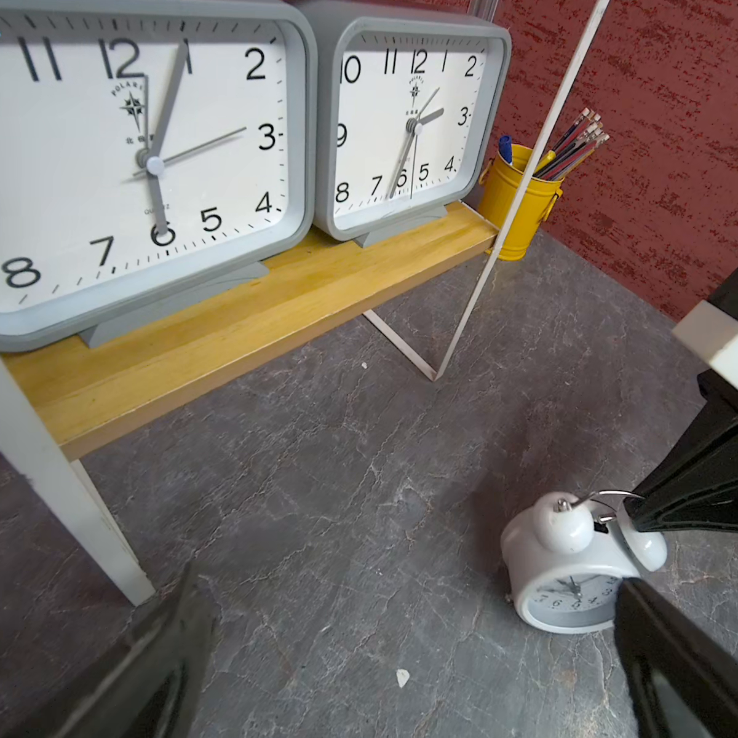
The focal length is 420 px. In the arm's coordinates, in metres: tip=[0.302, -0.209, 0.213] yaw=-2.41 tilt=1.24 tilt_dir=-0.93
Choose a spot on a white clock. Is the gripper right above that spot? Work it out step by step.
White clock: pixel (85, 142)
Where the gripper would land: (323, 714)
Gap right in the picture ≈ -0.117 m
Gap up in the picture ≈ 0.116 m
Picture right, in the arm's axes = (cos(yaw), sin(yaw)) = (cos(-2.41), sin(-2.41)) = (-0.744, -0.668)
Picture up, in the arm's axes = (-sin(yaw), cos(yaw)) = (0.668, -0.744)
Move = gap right * picture right + gap up * picture up = -0.117 * (-0.744, -0.668) + 0.116 * (0.668, -0.744) = (0.165, -0.008) m
Goal = tip + move = (0.302, -0.209) + (0.165, -0.008) = (0.467, -0.217) m
Length of the move = sqrt(0.165^2 + (-0.008)^2) = 0.165 m
Lined up (within 0.02 m)? 0.165 >= 0.02, so no
